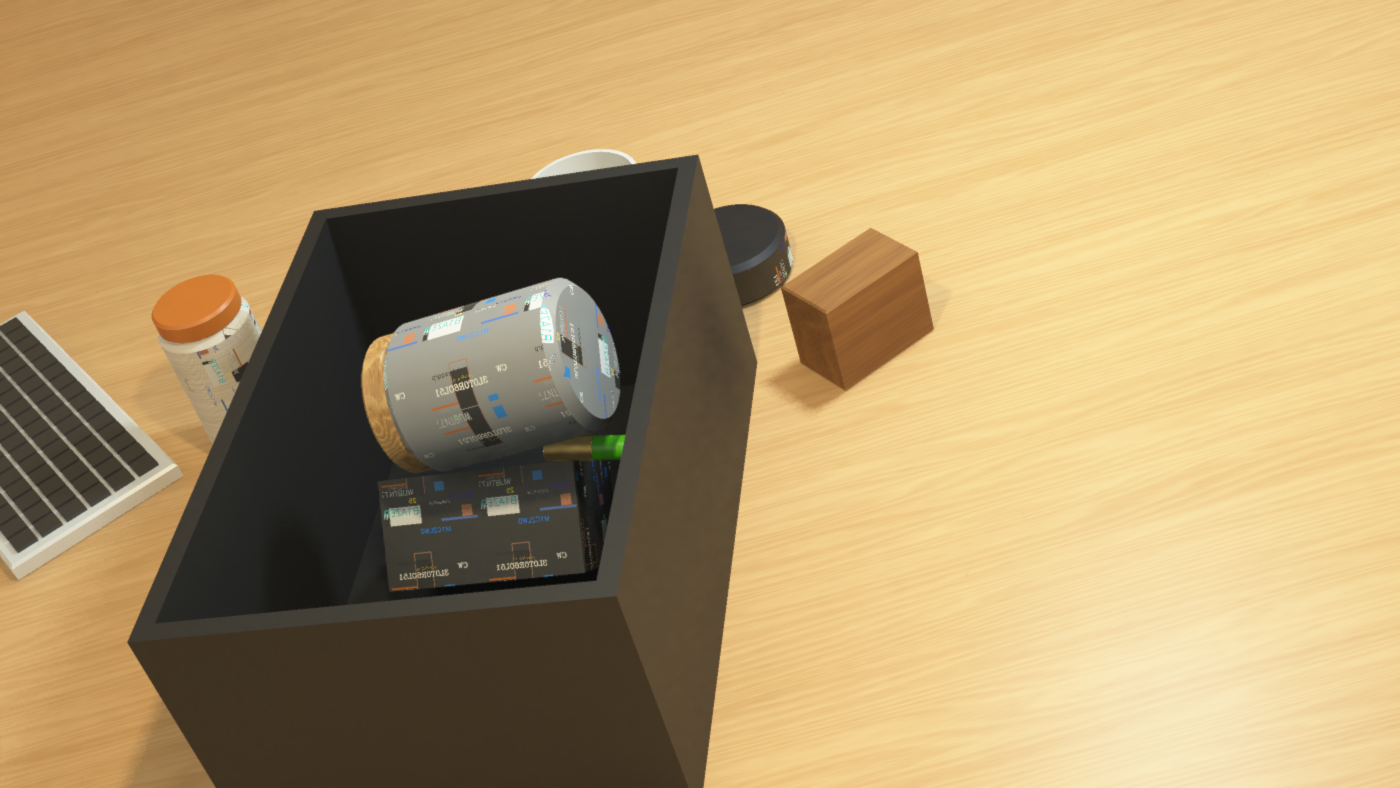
Prompt: camera to the jar at (492,378) distance pls
(in centimetres)
Response: The depth is 107.7 centimetres.

Prompt: Along the viewing direction, how far away is the battery at (586,448)? (in centimetres)
Response: It's roughly 113.0 centimetres from the lens.

Prompt: Compute the depth of the box at (495,523) in camera coordinates. (in centimetres)
Response: That's 115.3 centimetres.

Prompt: Depth of the point at (797,501) from the viewer? (in centimetres)
Response: Its depth is about 122.1 centimetres.

Prompt: which is nearer, the block at (858,308) or the point at (531,702)
Response: The point at (531,702) sits closer.

Prompt: What distance is the point at (960,689) from the camera at? (in centimetres)
Response: Its depth is about 107.4 centimetres.

Prompt: Could you check which is nearer to the camera, the point at (525,738) or the point at (18,461)?
Response: That's the point at (525,738).

